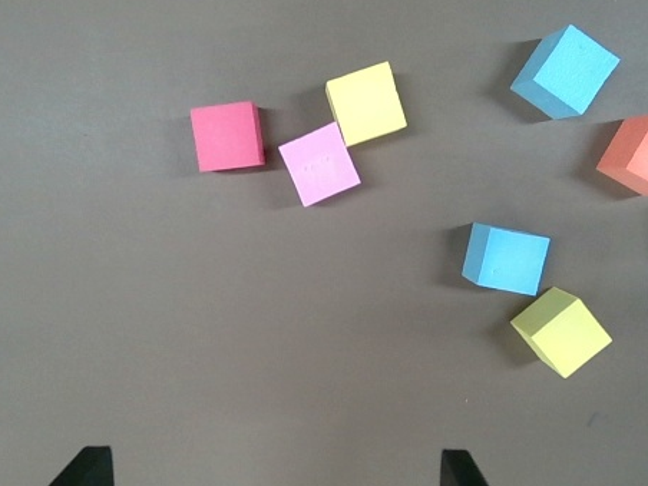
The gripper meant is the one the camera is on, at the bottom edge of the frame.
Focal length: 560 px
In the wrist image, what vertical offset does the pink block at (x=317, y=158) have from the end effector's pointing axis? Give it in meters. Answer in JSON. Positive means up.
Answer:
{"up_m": 0.137}
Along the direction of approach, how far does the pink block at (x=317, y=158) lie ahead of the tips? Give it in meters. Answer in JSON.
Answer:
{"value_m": 0.382}
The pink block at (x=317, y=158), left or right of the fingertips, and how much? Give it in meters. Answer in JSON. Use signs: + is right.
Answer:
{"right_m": 0.016}
